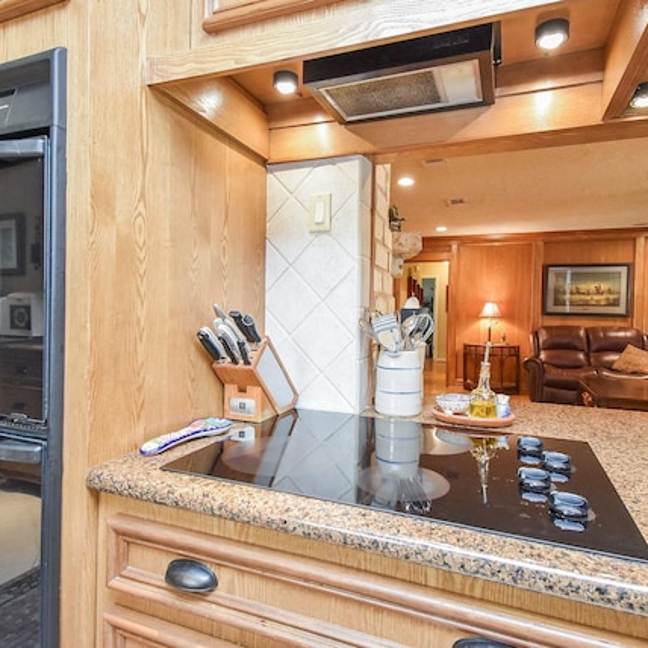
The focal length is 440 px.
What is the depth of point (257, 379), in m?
1.135
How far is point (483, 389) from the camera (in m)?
1.154
